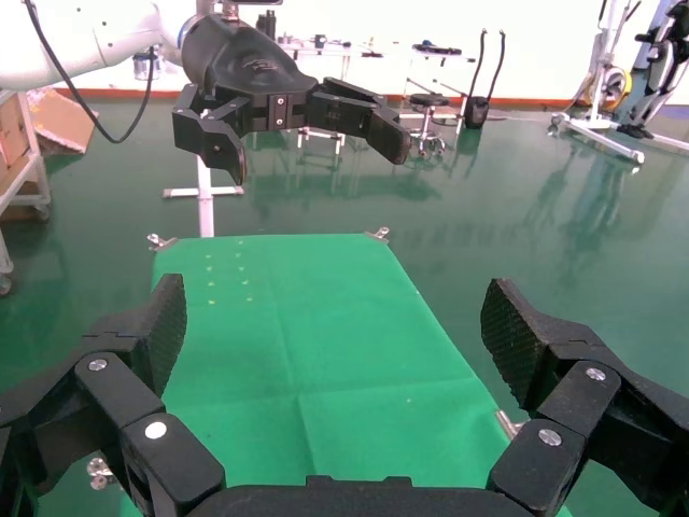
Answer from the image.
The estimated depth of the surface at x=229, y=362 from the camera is 0.8 meters.
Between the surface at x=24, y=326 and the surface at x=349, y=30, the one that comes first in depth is the surface at x=24, y=326.
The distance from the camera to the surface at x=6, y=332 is 1.4 meters.
